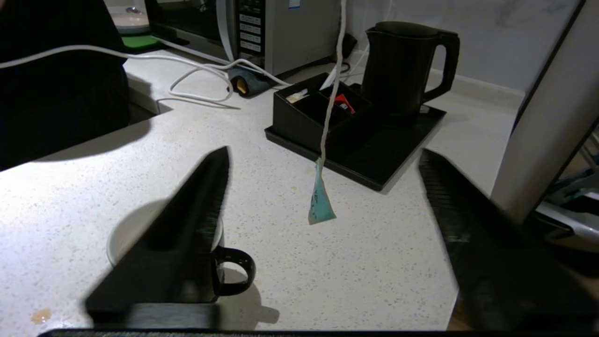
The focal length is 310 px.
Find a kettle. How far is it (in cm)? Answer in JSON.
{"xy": [398, 65], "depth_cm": 56.7}
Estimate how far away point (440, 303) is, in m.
0.327
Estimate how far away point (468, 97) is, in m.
0.789
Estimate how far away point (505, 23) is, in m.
0.747
